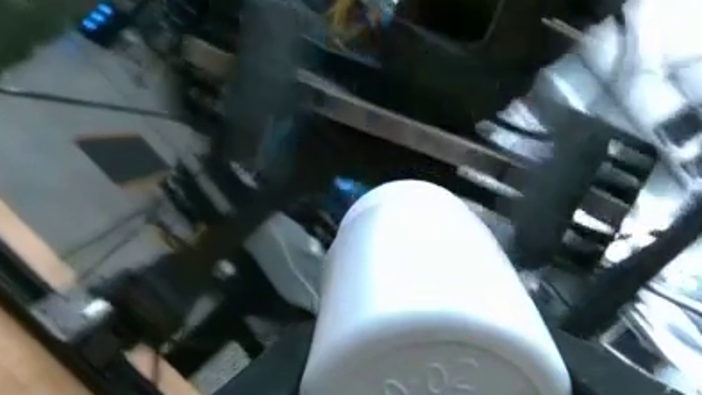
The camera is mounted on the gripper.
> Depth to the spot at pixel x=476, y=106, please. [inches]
Approximately 8.7 in
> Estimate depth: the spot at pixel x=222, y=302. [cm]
Approximately 109.6 cm
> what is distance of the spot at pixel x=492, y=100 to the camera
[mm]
Approximately 221 mm
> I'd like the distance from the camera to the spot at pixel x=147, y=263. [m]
Approximately 0.653 m
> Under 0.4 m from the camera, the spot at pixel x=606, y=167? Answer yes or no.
Yes
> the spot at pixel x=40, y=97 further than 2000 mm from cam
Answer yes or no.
Yes
